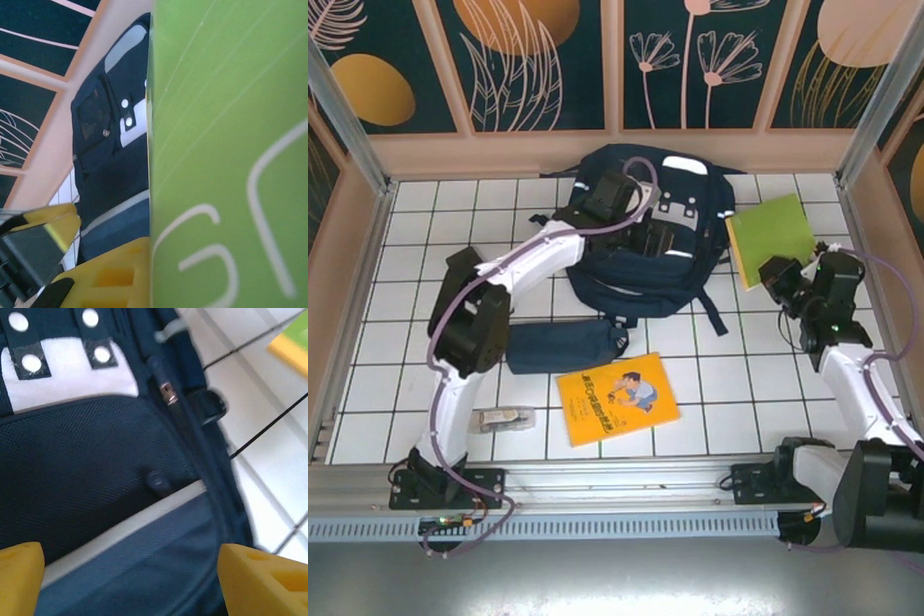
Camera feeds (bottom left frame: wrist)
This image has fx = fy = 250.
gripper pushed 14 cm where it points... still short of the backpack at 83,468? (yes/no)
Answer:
no
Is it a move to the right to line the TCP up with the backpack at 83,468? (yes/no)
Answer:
no
